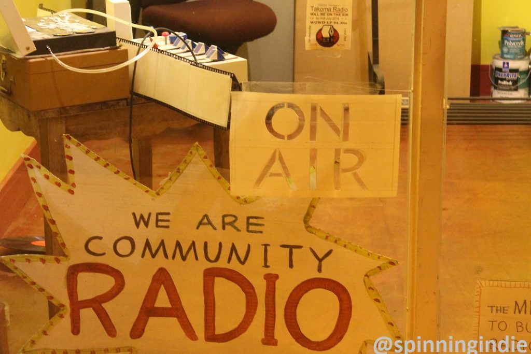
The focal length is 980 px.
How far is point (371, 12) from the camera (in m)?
2.57
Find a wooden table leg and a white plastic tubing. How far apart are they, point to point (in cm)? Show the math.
Wooden table leg: at (56, 169), depth ≈ 266.8 cm
White plastic tubing: at (110, 68), depth ≈ 282.7 cm
Offset across the image ≈ 31.7 cm
Depth offset = 282.7 − 266.8 = 15.9 cm
Total distance = √(offset across the image² + depth offset²) = √(31.7² + 15.9²) = 35.5 cm
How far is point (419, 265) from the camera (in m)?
2.44
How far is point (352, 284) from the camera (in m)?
2.53
